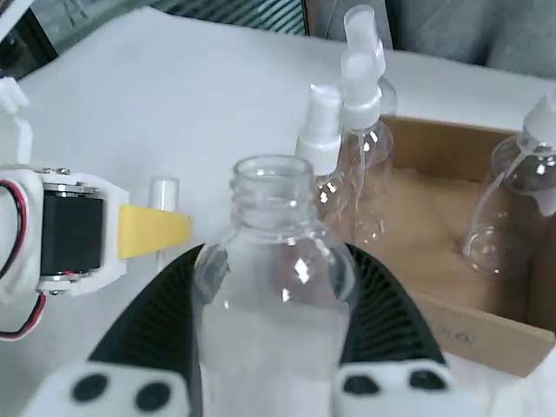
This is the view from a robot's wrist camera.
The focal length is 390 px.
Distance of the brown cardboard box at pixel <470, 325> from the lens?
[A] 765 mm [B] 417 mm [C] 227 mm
[C] 227 mm
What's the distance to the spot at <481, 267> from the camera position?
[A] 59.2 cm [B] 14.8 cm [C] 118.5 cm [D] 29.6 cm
[D] 29.6 cm
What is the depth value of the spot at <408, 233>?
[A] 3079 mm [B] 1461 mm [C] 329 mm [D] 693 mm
[C] 329 mm
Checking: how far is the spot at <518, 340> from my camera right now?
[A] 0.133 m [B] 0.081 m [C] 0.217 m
[C] 0.217 m
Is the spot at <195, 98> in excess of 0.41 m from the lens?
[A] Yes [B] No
[A] Yes
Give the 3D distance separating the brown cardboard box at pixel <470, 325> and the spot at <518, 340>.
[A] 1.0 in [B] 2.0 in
[A] 1.0 in
